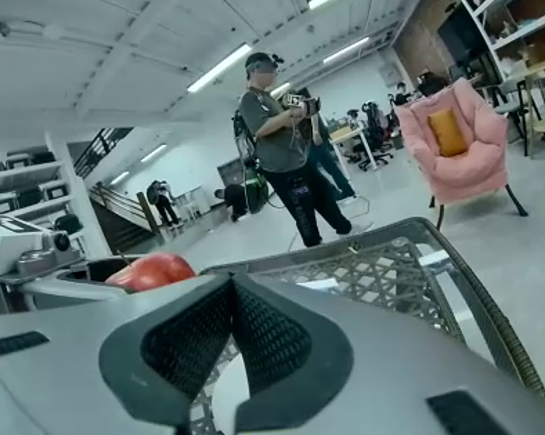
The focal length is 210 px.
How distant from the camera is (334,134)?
357.6 cm

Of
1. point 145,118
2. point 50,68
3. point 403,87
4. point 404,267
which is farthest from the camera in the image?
point 403,87

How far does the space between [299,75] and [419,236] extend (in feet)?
19.081

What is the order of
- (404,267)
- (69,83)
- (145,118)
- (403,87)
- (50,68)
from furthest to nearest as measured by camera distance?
(403,87) > (145,118) > (69,83) > (50,68) > (404,267)

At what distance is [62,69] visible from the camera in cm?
126.3

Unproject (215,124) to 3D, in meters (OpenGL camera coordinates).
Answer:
(-1.318, 2.168, -4.444)

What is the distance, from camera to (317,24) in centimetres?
304.1

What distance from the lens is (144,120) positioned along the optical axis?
332.7cm

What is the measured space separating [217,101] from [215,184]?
2.063 metres

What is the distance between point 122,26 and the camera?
1.262 meters

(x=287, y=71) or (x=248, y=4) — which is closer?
(x=248, y=4)

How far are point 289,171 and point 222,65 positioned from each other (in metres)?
2.348

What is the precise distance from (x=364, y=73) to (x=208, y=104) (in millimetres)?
4458

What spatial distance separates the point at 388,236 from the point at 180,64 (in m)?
3.560

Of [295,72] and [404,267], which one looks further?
[295,72]

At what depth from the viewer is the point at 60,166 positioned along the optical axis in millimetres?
1624

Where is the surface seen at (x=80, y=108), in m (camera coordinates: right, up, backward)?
(-2.756, 1.481, -1.952)

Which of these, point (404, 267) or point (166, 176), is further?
point (166, 176)

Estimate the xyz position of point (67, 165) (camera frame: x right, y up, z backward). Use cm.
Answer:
(-247.8, 52.1, -173.9)

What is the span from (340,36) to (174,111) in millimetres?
4492

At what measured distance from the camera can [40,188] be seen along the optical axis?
54.78 inches

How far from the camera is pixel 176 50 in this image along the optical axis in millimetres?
2152

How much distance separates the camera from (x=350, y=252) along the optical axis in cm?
46.3
